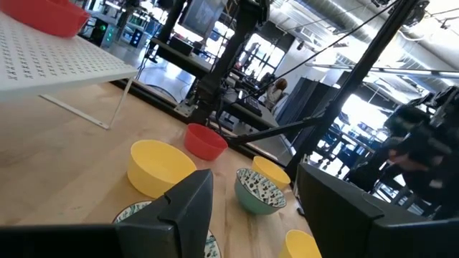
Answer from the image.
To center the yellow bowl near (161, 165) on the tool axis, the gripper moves 13.8 centimeters to the left and 14.7 centimeters down.
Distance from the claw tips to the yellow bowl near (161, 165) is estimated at 34.5 centimeters.
